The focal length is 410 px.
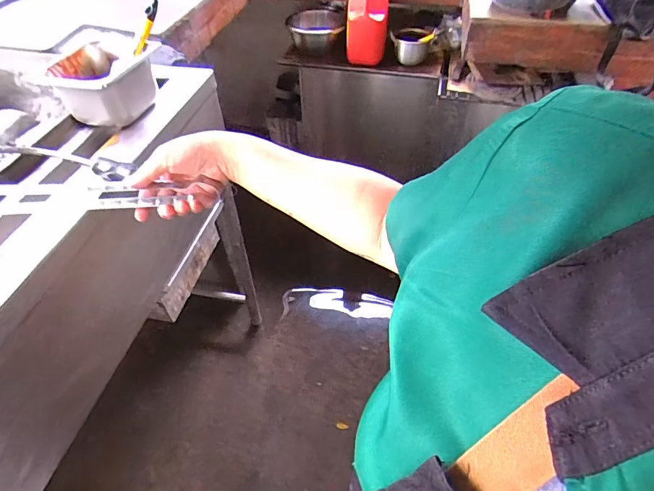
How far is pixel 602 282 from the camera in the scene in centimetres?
16.8

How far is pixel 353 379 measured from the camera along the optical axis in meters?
1.546

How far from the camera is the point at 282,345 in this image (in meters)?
1.658

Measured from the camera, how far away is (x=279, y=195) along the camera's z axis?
47.1 centimetres

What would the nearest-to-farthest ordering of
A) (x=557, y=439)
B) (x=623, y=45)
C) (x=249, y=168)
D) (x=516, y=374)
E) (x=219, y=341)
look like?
1. (x=557, y=439)
2. (x=516, y=374)
3. (x=249, y=168)
4. (x=623, y=45)
5. (x=219, y=341)

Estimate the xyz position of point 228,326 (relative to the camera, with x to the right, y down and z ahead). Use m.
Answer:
(-0.409, 0.337, 1.702)

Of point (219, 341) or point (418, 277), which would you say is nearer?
point (418, 277)

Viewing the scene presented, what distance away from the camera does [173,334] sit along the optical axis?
1640 mm

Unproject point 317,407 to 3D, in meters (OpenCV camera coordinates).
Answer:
(-0.032, 0.580, 1.462)

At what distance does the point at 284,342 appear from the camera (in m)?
1.666

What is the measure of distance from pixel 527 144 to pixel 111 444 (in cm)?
158.7

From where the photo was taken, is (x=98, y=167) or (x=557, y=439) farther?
(x=98, y=167)

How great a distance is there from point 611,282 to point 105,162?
682mm

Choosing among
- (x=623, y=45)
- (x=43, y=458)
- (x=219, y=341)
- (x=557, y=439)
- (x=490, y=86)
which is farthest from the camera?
(x=219, y=341)

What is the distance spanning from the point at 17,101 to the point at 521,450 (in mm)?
1320

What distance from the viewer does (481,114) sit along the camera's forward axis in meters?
1.488

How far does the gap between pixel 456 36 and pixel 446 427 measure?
1579 millimetres

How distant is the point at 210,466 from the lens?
1349 mm

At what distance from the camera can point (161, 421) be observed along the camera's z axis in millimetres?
1441

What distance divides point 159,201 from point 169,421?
119.8 cm

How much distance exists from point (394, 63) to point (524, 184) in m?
1.484

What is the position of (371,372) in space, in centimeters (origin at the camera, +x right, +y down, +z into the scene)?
(17.1, 48.8, 156.7)
